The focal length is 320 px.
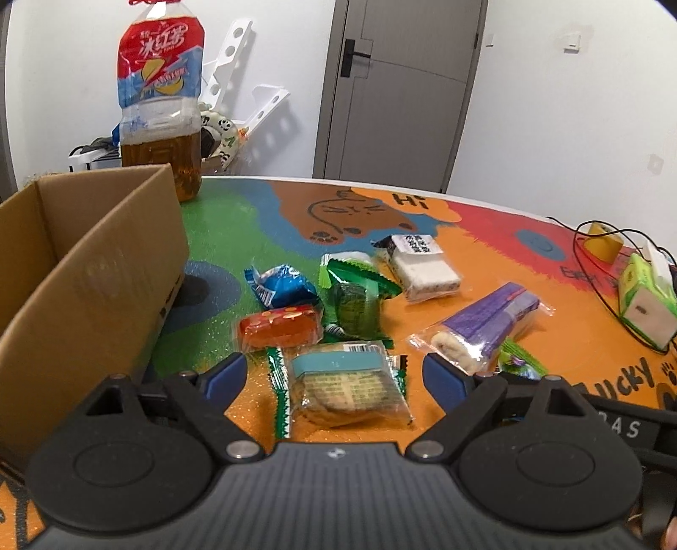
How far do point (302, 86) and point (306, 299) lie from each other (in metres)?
1.68

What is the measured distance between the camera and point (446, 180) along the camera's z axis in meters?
1.88

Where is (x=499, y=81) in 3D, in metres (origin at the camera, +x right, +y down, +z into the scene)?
(0.847, -1.041, 1.225)

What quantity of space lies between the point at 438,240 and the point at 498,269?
0.08 m

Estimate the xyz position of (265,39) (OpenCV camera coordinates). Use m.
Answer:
(-0.373, -1.300, 1.293)

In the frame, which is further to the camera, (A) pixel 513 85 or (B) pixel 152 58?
(A) pixel 513 85

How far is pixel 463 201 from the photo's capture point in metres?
0.49

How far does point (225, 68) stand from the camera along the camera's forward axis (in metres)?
1.28

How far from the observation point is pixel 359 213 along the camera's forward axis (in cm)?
38.7

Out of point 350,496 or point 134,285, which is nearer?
point 350,496

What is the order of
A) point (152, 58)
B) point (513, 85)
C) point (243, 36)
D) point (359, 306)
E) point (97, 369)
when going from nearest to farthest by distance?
point (97, 369), point (359, 306), point (152, 58), point (513, 85), point (243, 36)

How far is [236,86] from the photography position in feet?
4.73

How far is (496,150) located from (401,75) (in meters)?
0.68

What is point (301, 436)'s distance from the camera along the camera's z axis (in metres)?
0.16

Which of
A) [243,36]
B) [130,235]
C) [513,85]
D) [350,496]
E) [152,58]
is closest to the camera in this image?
[350,496]

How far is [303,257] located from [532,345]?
22.5 cm

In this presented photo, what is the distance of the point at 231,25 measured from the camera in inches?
47.04

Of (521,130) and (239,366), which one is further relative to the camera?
(521,130)

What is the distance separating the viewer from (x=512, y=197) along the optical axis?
1.25 m

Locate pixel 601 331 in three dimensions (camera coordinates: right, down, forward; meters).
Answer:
(0.301, 0.056, 0.259)

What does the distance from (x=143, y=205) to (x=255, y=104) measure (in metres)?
1.69

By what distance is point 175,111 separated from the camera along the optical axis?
0.29 m

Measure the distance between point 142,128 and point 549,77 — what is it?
1423mm
